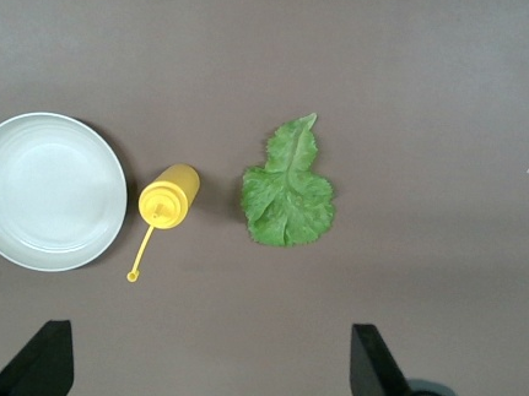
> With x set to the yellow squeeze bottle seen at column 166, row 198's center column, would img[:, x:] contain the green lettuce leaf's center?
yes
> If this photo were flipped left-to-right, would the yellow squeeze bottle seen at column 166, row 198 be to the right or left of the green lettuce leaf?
right
